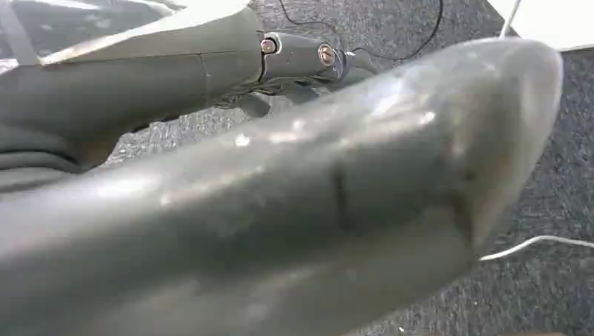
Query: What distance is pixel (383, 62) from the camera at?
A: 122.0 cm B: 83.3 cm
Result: B
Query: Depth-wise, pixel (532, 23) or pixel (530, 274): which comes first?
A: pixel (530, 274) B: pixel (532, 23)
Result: A
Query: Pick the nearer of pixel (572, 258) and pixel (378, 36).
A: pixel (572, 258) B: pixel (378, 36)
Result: A
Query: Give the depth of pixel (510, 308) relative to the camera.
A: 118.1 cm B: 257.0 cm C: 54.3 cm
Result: C
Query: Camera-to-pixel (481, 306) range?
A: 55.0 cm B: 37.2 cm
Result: A
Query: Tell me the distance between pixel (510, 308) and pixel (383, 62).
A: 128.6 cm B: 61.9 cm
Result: B
